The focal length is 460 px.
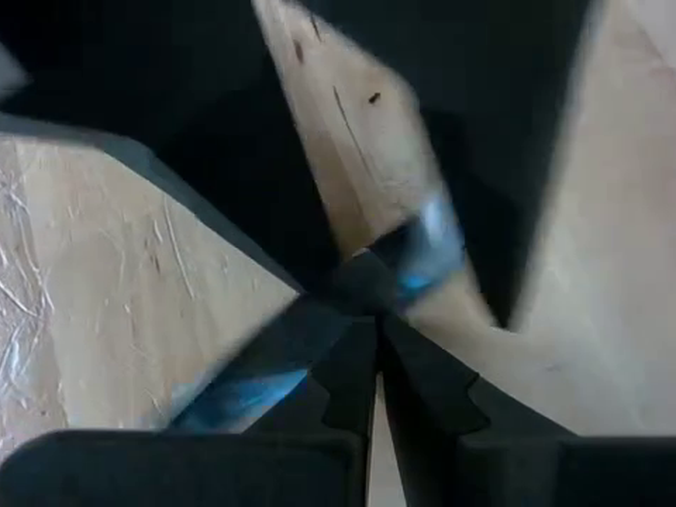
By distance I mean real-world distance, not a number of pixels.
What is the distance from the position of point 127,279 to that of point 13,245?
0.096 feet

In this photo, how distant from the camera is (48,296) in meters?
0.101

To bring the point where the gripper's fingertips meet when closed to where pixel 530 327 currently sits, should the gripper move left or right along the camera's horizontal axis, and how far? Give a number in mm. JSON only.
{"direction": "right", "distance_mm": 28}

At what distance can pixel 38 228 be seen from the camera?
0.342 ft

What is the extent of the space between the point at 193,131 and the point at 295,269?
33 millimetres

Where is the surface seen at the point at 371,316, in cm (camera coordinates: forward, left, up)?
(9.7, -0.7, -1.3)

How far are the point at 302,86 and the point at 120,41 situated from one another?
0.044 metres

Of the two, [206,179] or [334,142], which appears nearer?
[206,179]

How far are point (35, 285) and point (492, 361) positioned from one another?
10.0 centimetres

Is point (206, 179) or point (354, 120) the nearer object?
point (206, 179)

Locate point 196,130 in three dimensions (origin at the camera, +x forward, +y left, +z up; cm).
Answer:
(7.9, 2.5, 2.1)

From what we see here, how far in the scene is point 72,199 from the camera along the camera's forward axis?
0.344ft

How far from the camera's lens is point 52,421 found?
0.096 meters

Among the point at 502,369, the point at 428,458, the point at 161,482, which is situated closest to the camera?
the point at 161,482

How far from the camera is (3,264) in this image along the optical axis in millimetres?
103

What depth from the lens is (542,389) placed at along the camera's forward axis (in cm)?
8.4

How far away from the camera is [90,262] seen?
102mm

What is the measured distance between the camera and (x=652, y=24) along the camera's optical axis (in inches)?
3.87

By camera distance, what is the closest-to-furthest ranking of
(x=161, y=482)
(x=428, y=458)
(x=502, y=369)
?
(x=161, y=482), (x=428, y=458), (x=502, y=369)

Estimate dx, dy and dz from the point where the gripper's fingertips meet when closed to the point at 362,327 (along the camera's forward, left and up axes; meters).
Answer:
(-0.017, 0.004, 0.005)

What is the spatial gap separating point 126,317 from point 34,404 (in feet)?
0.087

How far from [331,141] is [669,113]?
0.231ft

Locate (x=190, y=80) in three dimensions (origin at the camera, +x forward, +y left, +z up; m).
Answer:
(0.077, 0.025, 0.029)

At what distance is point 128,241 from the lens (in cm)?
10.2

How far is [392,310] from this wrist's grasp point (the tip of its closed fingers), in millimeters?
16
